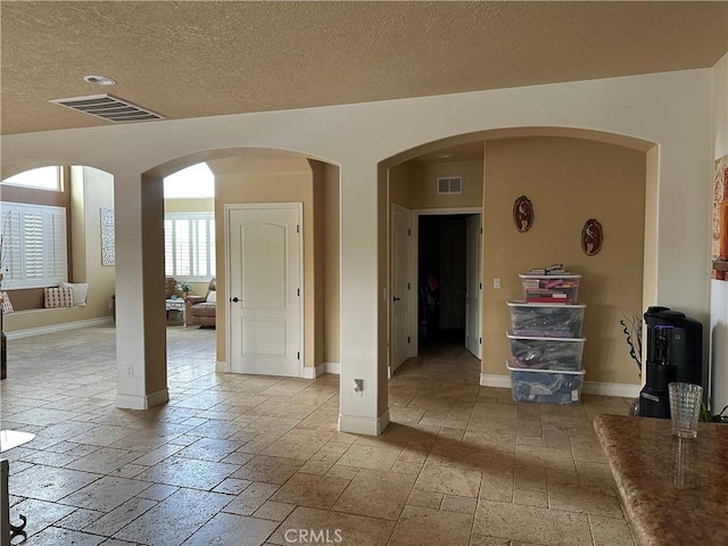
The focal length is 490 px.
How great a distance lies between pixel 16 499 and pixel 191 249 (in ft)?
29.1

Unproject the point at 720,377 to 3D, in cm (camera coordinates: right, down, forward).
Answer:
(215, 63, 298)

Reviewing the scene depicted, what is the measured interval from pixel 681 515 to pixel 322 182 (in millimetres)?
5326

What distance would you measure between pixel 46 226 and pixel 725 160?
10.8 metres

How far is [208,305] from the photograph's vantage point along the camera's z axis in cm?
1001

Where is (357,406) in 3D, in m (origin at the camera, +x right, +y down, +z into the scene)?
(-0.05, 1.11, 4.08)

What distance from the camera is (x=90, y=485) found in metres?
3.17

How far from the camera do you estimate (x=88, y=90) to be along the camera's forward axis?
3631 millimetres

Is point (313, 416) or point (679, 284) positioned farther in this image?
point (313, 416)

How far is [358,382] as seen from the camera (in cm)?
407

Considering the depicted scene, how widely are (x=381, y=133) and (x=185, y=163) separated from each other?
1961mm

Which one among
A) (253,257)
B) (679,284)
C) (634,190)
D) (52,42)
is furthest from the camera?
(253,257)

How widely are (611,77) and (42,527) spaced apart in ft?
14.5

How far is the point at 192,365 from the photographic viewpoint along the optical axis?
6.62 metres

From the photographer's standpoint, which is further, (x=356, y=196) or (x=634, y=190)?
(x=634, y=190)

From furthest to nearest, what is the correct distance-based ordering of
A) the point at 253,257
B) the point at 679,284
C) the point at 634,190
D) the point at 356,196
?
the point at 253,257 > the point at 634,190 > the point at 356,196 > the point at 679,284

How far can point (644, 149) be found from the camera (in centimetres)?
355

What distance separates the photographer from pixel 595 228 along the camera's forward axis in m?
5.09

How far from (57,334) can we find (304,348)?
19.4 ft

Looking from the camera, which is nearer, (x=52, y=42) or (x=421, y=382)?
(x=52, y=42)

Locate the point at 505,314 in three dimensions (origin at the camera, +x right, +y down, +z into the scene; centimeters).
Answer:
(156, 46, 545)

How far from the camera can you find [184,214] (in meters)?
11.5

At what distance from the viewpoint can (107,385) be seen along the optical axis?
563 cm
